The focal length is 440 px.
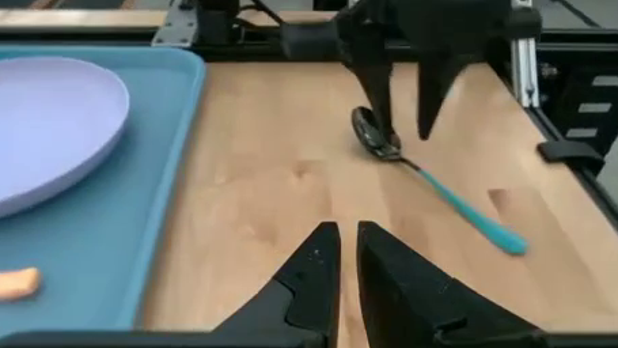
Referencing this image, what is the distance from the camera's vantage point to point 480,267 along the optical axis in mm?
334

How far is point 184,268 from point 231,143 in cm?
15.5

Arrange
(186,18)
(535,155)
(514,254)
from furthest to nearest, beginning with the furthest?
(186,18) → (535,155) → (514,254)

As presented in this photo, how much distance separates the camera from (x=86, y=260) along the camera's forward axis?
1.072 ft

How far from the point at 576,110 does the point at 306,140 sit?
433 mm

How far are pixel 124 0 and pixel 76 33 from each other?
8.501 ft

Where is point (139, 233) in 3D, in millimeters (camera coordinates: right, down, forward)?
(-135, 47, 347)

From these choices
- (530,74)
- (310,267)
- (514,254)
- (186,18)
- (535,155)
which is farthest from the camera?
(186,18)

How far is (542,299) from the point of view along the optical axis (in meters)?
0.314

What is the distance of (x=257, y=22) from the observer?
0.664 metres

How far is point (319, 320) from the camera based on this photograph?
6.3 centimetres

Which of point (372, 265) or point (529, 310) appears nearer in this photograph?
point (372, 265)

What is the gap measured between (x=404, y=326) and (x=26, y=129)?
0.480 metres

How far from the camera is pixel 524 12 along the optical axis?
0.314 meters

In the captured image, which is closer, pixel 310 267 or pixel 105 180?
pixel 310 267

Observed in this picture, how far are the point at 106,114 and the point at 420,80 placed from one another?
304mm

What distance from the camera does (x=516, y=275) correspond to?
0.329 metres

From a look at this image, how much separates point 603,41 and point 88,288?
70.4cm

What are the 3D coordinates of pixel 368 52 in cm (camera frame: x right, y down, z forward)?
(4.2, -8.7, 31.4)

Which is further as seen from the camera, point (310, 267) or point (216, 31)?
point (216, 31)

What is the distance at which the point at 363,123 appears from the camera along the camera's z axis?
0.432 metres

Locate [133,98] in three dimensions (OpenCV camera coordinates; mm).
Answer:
(-200, -86, 499)

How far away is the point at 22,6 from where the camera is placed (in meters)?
2.734
